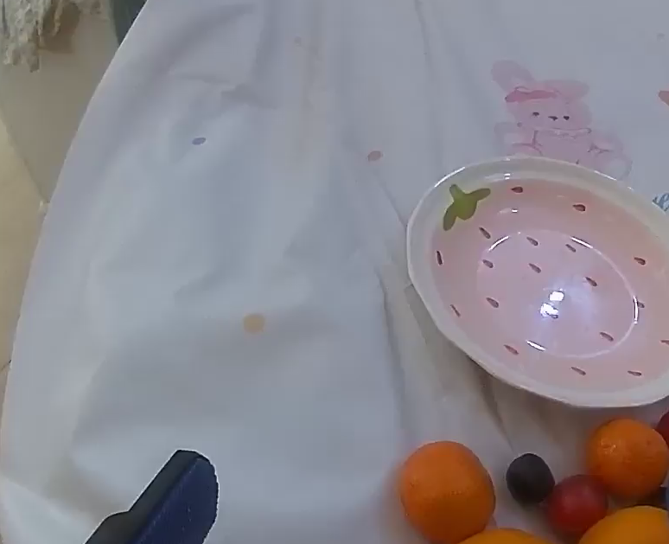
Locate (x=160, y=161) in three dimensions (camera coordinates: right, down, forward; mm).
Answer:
(-127, -79, 364)

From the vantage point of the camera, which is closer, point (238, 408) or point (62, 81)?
point (238, 408)

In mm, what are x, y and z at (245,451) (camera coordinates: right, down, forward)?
(-43, 80, 232)

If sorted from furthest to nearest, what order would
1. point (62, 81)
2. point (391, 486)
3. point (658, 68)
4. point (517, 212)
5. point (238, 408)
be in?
point (62, 81)
point (658, 68)
point (517, 212)
point (238, 408)
point (391, 486)

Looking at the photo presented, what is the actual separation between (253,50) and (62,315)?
0.28 meters

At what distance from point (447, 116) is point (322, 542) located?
1.081ft

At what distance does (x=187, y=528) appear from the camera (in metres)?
0.09

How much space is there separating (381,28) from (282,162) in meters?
0.22

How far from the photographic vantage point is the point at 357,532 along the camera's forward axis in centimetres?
20.5

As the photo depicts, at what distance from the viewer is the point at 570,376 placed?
26.2 centimetres

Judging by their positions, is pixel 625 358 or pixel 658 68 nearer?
pixel 625 358

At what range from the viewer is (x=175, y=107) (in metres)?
0.40

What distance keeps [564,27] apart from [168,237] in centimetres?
47.6

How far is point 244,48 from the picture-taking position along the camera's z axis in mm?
439

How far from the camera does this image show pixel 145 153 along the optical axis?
1.212ft

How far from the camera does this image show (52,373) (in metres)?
0.27

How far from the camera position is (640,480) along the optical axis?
201 mm

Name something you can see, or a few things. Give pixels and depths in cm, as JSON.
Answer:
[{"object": "pink strawberry-patterned plate", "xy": [563, 280], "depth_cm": 31.3}, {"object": "dark grape", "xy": [529, 477], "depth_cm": 21.7}]
